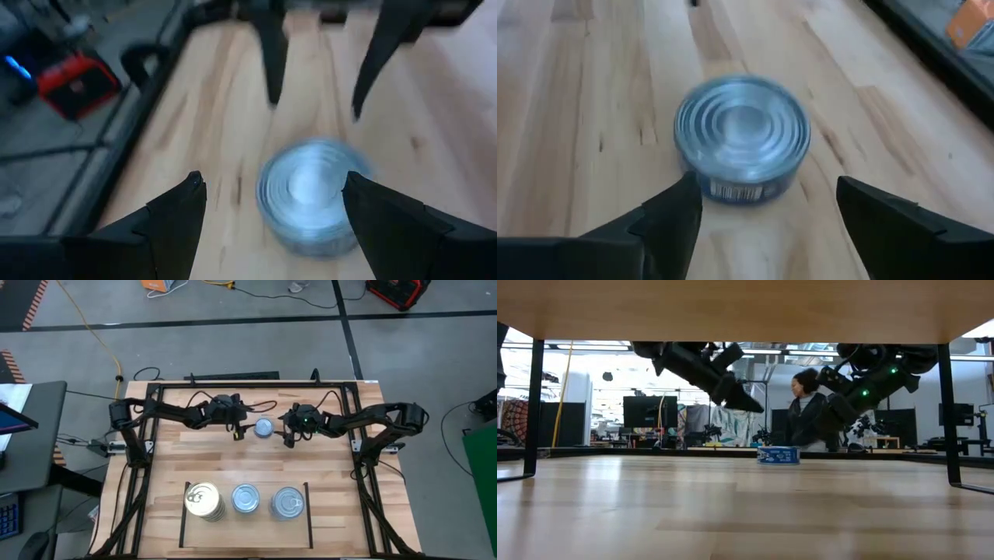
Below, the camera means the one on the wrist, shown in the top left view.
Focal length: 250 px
**Question:** With depth held fixed, what translation aligns the gripper with the can at <311, 194>? Use a full sentence.
**Answer:** Pointing the fingers straight at the can at <311, 194> calls for a shift of 3.2 centimetres right and 3.9 centimetres down.

**Question:** how much further forward from fingertips to the can at <311, 194>
Use a full sentence.
**Answer:** The forward offset of the can at <311, 194> from the gripper's fingertips along the gripper's pointing direction is 5.8 centimetres.

